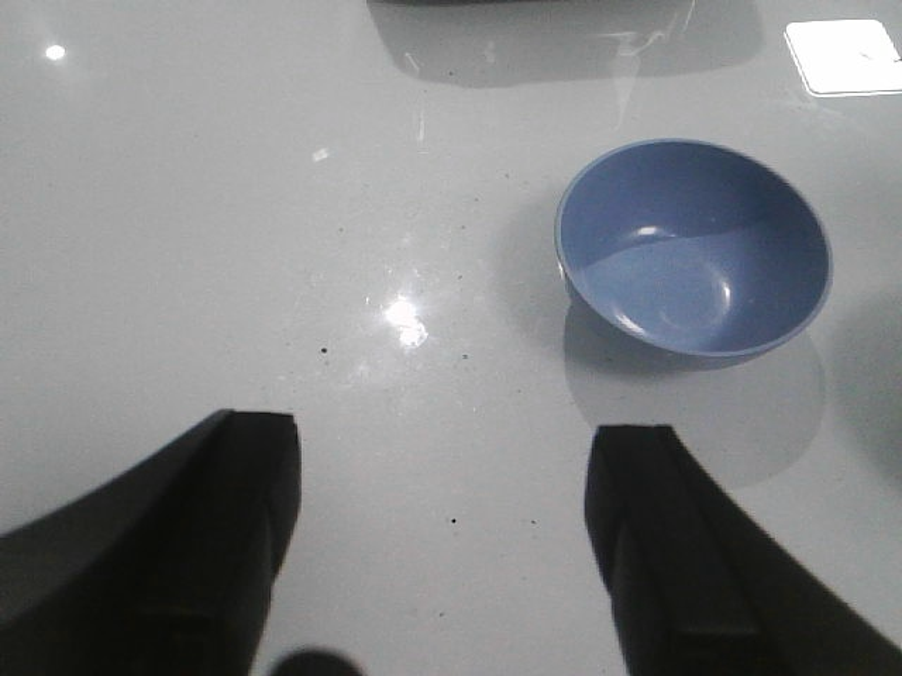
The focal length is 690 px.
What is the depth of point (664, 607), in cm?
7.6
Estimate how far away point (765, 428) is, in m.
0.354
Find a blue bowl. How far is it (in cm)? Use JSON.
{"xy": [691, 247], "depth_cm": 40.5}
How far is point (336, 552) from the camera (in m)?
0.326
